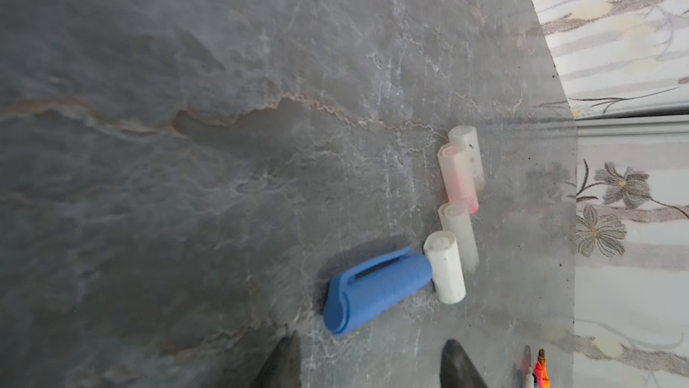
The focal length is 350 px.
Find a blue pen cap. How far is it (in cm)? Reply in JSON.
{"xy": [379, 282], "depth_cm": 12.9}
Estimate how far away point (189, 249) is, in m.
0.079
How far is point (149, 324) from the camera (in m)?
0.072
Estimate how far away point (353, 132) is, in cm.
12.7
